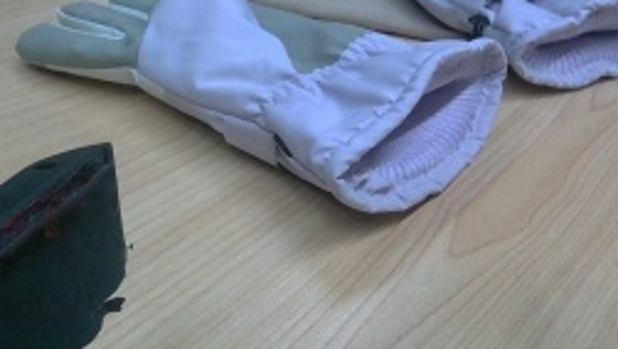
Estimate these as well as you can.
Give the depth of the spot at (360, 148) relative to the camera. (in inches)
6.9in
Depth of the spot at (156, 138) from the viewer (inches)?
9.4in
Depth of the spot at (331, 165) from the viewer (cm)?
17.5cm
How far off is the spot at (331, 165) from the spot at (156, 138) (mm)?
100mm
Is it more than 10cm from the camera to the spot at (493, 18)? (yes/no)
Yes
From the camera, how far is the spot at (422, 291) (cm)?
16.8cm
